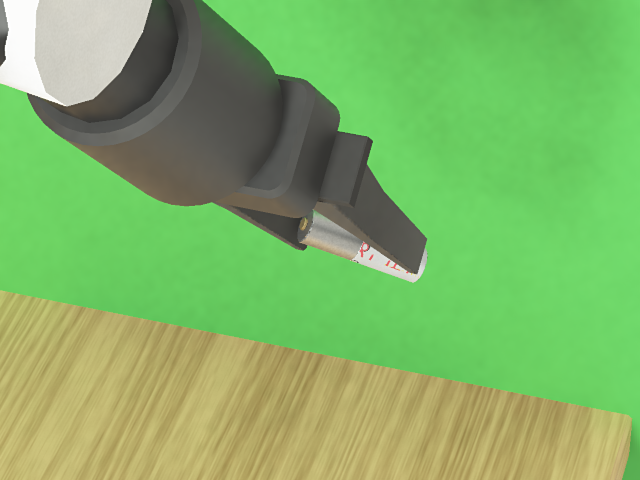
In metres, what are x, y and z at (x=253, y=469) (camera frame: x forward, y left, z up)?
(1.215, 0.033, -0.112)

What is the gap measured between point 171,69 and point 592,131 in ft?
1.395

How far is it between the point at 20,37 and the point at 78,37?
0.022 m

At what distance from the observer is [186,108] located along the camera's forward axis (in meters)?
0.746

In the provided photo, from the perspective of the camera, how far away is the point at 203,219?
1.240m

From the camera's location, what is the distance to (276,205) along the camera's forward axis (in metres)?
0.811

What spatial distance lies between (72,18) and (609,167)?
0.516 meters

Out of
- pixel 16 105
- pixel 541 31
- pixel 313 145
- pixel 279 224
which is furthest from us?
pixel 16 105

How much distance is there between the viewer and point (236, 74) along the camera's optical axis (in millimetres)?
769

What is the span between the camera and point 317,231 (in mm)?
943

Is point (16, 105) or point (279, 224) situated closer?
point (279, 224)

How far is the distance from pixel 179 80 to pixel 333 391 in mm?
532

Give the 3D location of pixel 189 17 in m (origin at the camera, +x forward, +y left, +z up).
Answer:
(0.745, 0.039, 0.067)

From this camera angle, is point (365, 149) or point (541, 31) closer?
point (365, 149)

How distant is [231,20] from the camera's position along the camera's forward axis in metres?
1.154

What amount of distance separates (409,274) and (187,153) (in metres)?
0.212

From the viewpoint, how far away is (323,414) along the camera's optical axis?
124.3 cm

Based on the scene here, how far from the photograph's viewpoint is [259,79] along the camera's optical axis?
787mm

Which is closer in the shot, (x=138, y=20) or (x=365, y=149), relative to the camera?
(x=138, y=20)

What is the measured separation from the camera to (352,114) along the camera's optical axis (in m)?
1.168

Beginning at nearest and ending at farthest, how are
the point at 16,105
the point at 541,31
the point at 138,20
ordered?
1. the point at 138,20
2. the point at 541,31
3. the point at 16,105

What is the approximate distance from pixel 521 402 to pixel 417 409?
5.3 cm

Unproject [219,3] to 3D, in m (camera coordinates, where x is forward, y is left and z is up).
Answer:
(1.149, 0.047, 0.109)
